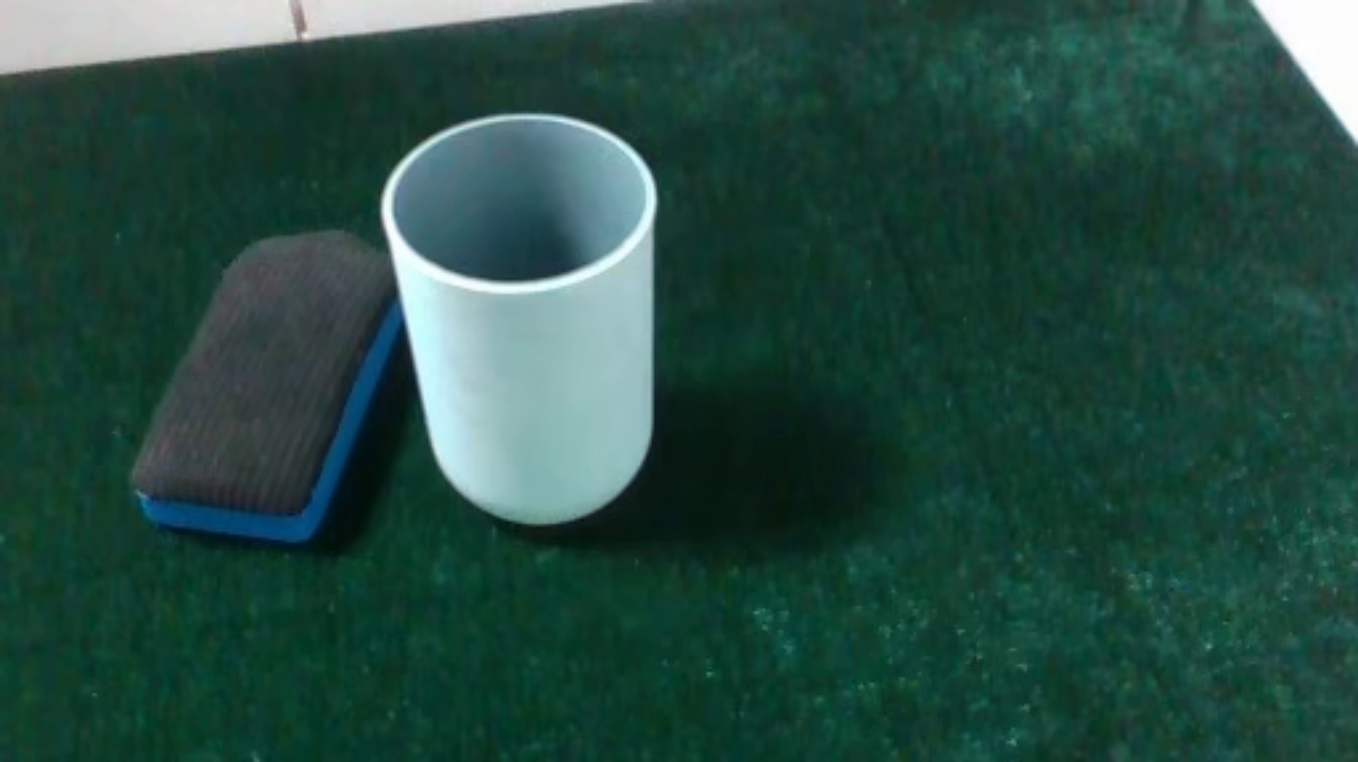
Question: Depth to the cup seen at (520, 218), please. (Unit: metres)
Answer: 0.468

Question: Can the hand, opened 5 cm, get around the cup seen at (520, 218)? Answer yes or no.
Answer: no

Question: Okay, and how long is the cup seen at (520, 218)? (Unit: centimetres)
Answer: 11.6

